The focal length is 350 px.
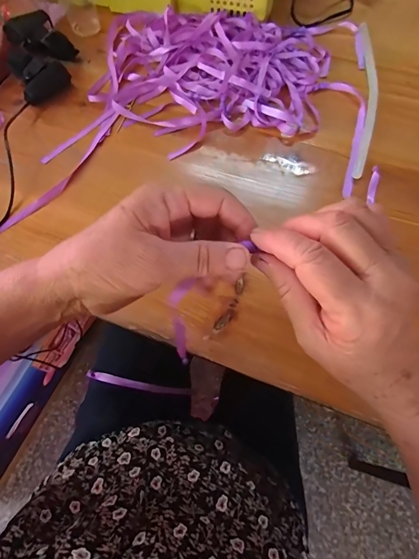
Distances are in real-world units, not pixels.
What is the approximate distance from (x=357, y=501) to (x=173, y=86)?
42.58 inches

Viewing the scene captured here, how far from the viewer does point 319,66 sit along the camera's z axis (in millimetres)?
510

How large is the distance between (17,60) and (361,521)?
127.1 centimetres

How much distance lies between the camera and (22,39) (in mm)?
544

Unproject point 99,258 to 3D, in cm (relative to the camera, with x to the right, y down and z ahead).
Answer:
(-5.9, -1.1, 18.8)

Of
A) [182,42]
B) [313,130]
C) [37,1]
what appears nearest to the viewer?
[313,130]

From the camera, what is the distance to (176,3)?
0.561m

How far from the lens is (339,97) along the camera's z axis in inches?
19.09

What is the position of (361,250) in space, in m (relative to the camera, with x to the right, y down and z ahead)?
(0.078, -0.015, 0.178)

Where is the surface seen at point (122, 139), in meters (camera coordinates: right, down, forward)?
(-0.121, -0.193, 0.479)

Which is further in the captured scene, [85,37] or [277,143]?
[85,37]

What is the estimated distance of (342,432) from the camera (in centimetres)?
100.6

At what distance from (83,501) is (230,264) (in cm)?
26.4

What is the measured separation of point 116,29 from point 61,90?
5.72 inches

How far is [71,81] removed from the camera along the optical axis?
1.739ft

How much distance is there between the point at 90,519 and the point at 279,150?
1.461 feet

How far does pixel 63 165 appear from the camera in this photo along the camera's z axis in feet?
1.527

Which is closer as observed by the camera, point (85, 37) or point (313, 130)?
point (313, 130)

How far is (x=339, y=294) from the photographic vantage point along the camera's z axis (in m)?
0.170

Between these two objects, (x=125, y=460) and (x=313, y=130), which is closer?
(x=125, y=460)

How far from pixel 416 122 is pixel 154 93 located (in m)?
0.368

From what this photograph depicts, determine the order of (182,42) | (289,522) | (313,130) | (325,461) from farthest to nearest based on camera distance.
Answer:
1. (325,461)
2. (182,42)
3. (313,130)
4. (289,522)

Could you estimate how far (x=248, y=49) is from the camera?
50.2 centimetres
